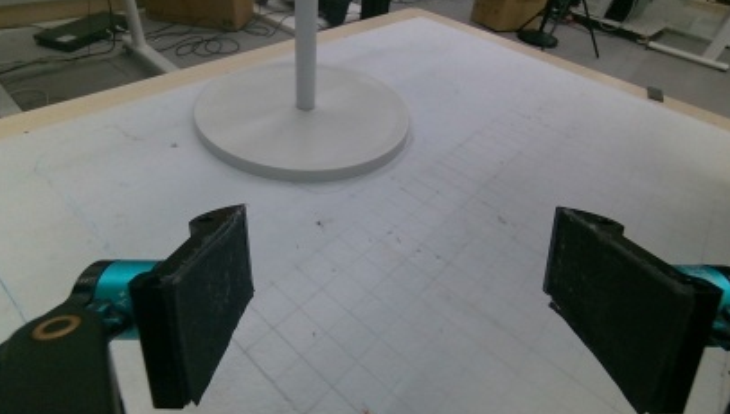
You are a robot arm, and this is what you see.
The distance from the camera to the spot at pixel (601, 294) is 8.0 centimetres.
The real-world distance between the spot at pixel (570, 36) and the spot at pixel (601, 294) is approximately 326.3 centimetres.
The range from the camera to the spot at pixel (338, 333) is 22.5 centimetres.
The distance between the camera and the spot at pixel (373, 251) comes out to 27.3 centimetres.
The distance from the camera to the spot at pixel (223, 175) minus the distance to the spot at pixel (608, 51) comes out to -231.2 centimetres.
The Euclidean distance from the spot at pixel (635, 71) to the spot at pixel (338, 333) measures 291.9 centimetres.
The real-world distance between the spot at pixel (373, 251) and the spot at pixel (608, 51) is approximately 305.7 centimetres.
